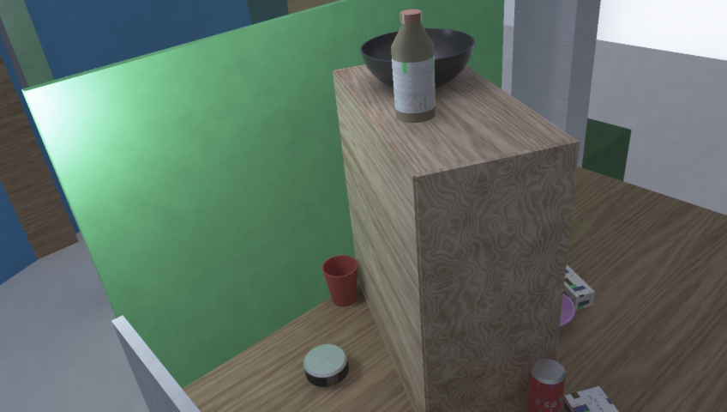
Prompt: Looking at this photo, what's the depth of the cup at (343,284)?
Response: 4.1 feet

Prompt: Say which is more distant from the camera: the bottle at (413,70) or the can at (326,366).
Response: the can

Prompt: How far back from the lens is point (123,300)?
Response: 4.0 feet

Prompt: Need depth of point (357,56) from the camera.
Response: 4.6 feet

